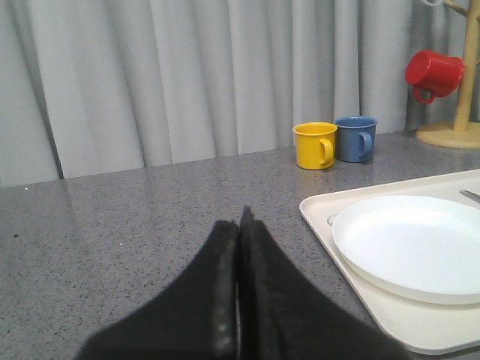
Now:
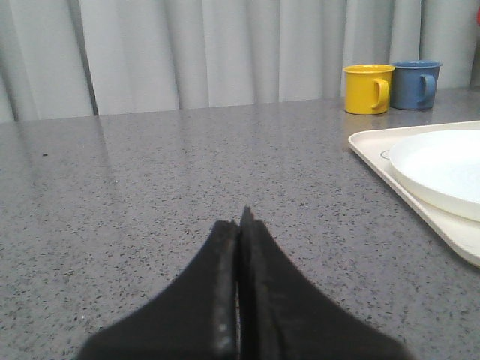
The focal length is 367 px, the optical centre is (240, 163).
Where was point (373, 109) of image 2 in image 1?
[321, 165]
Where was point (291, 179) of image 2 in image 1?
hidden
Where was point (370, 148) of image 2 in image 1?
[319, 213]
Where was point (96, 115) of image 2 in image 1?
[61, 178]
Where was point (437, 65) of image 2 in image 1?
[373, 124]
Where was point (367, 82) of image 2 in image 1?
[314, 143]
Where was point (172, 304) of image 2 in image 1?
on the gripper
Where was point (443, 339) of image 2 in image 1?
out of view
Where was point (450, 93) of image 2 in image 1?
[388, 140]
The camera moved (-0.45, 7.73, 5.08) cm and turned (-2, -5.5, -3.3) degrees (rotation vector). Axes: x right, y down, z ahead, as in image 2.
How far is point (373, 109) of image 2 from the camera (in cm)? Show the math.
Match in image 1: (321, 165)
Lens distortion: small
Without the rotation = (321, 165) rotated by (2, 5.5, 3.3) degrees = (359, 158)
Disparity in y = 158 - 109 = 49 px
Pixels from centre = 158 - 163 = -5 px
Depth = (focal length * move down - pixels from centre * move ahead) / disparity = (367 * 7.73 - (-5) * 5.08) / 49 = (2836.91 - (-25.4)) / 49 = 2862.31 / 49 = 58.4 cm
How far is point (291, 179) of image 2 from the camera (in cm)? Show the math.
Match in image 1: hidden, so can't triangulate
Estimated depth ~ 38.3 cm
